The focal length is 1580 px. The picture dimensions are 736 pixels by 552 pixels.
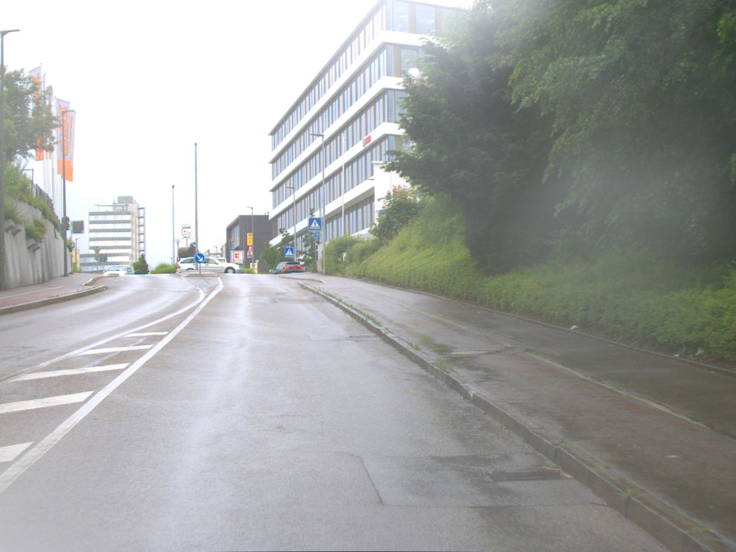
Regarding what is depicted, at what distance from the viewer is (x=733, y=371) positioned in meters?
16.7

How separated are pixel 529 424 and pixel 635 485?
3.28m

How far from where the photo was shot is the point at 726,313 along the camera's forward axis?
18392 mm

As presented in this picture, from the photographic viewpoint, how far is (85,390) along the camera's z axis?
648 inches

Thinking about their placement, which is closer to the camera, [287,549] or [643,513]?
[287,549]

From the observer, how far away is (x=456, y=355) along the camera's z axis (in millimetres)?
20594

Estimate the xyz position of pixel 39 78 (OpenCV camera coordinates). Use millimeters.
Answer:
(-14353, -8573, 68576)

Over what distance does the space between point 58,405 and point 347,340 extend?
451 inches

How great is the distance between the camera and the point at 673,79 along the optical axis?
21680 mm

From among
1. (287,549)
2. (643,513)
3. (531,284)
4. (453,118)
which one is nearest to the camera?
(287,549)

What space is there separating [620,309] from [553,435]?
1155 centimetres

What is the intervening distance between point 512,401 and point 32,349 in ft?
34.0

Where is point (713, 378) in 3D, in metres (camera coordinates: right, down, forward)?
(3.60, 1.06, 16.52)

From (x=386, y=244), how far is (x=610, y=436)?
64.1m

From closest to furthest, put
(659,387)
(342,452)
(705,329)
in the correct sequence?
(342,452)
(659,387)
(705,329)

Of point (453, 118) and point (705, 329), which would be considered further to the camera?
point (453, 118)

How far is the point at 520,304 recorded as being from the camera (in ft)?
107

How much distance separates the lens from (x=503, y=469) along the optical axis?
11.0 m

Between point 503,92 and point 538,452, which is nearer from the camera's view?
point 538,452

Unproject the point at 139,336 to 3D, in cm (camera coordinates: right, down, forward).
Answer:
(-375, 100, 2587)

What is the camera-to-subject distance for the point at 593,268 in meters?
29.9

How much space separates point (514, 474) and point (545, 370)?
713 centimetres

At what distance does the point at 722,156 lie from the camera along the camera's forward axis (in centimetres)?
2611
